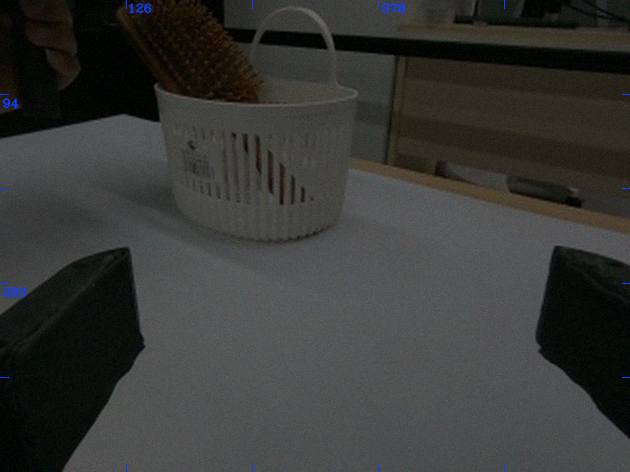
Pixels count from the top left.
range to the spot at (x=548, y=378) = 20.8 cm
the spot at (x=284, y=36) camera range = 128.6 cm
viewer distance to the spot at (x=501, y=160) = 138.4 cm
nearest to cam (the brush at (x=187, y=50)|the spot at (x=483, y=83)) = the brush at (x=187, y=50)
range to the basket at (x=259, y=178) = 28.8 cm
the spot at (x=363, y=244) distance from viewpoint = 31.9 cm
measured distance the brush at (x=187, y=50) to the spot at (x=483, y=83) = 120.1 cm
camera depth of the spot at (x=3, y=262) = 27.6 cm
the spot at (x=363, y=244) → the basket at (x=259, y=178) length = 9.2 cm
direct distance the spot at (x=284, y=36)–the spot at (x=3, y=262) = 119.1 cm
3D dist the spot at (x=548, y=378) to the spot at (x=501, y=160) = 130.8 cm
